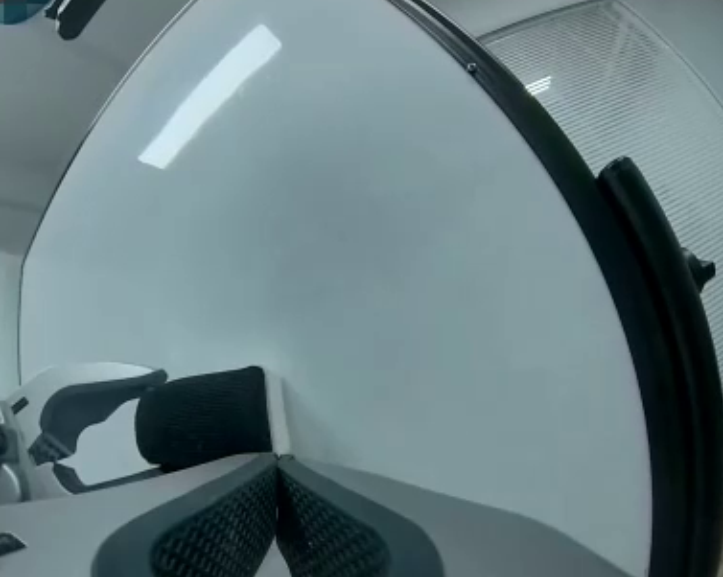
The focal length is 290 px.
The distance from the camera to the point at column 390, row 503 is 0.069 m.
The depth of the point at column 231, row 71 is 0.230 m.
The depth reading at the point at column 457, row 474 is 0.125 m.
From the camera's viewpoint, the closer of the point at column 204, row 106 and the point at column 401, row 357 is the point at column 401, row 357.
